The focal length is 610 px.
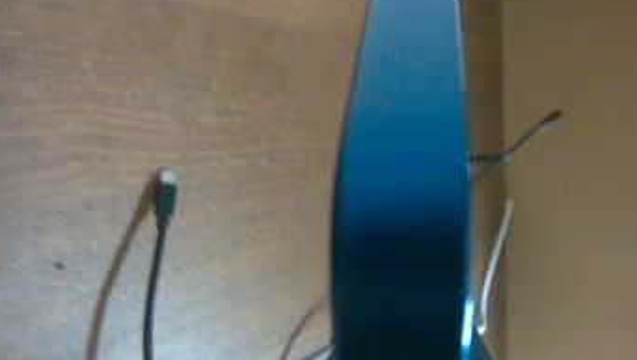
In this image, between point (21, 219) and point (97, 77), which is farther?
point (97, 77)

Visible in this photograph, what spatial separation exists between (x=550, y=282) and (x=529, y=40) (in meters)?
0.40

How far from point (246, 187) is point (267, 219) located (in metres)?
0.03

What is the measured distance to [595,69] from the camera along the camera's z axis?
881 mm

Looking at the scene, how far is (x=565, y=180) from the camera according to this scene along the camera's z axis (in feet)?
3.01

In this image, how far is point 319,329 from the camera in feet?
1.68

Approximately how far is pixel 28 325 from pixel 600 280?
82.0 centimetres

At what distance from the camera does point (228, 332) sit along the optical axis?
1.375 ft

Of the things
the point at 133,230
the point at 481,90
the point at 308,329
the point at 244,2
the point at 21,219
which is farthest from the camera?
the point at 481,90

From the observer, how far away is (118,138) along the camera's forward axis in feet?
1.12

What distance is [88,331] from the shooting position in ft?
1.09

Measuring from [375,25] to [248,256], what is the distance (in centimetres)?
36.9

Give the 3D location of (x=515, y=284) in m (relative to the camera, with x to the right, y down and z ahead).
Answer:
(0.324, 0.173, 0.976)

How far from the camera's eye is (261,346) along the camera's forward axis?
448 mm

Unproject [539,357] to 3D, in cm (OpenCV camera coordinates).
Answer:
(35.8, 28.8, 96.0)

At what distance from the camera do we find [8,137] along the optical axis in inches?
11.53

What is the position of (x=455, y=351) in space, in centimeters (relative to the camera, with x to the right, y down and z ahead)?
(1.3, 1.6, 5.6)

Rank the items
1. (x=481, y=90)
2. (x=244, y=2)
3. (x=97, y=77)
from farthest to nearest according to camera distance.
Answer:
(x=481, y=90) → (x=244, y=2) → (x=97, y=77)

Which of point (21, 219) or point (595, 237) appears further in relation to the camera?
point (595, 237)

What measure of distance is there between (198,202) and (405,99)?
1.115 ft

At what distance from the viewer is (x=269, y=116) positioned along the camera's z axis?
17.53 inches

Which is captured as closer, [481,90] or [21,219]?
[21,219]

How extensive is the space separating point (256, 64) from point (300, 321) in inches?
7.92
